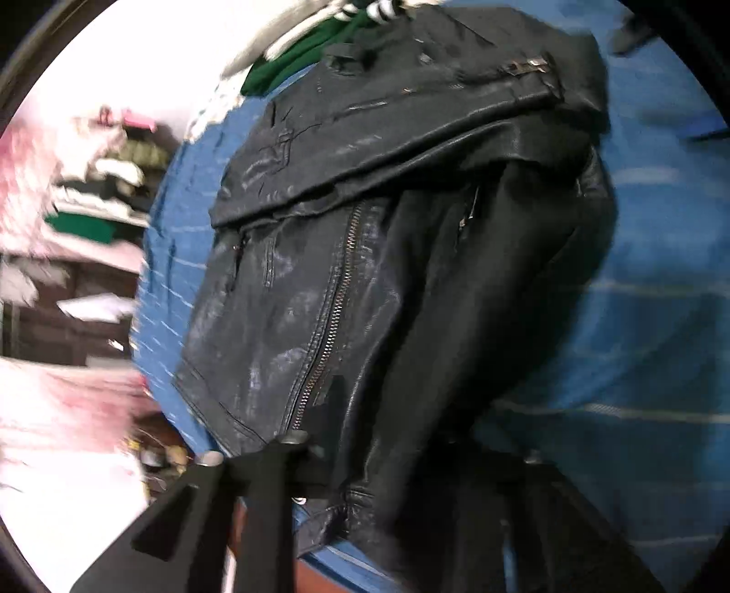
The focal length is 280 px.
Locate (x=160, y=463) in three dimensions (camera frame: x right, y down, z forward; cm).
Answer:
(-168.3, 129.5, 160.5)

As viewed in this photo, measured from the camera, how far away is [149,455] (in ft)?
4.945

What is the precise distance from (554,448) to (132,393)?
2797 millimetres

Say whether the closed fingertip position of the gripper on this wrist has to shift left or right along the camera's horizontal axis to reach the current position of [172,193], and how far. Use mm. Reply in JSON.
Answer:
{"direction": "left", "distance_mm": 588}

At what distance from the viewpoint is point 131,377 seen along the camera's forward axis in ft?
5.969

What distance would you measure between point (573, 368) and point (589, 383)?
11 millimetres

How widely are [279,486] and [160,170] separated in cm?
213.8

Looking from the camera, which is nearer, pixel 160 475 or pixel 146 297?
pixel 146 297

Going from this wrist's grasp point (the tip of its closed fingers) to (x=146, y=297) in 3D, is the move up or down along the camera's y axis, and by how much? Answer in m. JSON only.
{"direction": "up", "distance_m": 0.063}

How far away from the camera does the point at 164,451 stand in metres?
1.614

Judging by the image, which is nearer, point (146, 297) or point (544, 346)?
point (544, 346)

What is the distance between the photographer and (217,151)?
1.605ft

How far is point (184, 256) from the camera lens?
453mm

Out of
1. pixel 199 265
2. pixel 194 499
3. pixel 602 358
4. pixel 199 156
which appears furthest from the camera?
pixel 199 156

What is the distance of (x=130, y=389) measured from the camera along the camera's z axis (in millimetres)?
1766

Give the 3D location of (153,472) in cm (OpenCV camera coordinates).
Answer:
(-167.7, 132.1, 147.0)

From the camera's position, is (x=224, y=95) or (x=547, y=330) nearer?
(x=547, y=330)

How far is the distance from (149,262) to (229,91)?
598 mm

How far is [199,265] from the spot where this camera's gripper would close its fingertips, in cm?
38.1

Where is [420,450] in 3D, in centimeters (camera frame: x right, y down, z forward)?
(1.8, 4.5, 7.9)

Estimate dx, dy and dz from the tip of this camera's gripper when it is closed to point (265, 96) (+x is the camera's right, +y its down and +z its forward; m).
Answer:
(-0.191, -0.446, 0.282)

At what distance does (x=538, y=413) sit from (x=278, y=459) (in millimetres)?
112

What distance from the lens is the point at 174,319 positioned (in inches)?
17.15

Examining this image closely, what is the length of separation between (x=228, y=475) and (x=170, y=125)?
2.374m

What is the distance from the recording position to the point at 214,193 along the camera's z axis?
424 millimetres

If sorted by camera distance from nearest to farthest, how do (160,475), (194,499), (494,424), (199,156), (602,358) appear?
(194,499), (602,358), (494,424), (199,156), (160,475)

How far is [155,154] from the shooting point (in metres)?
1.251
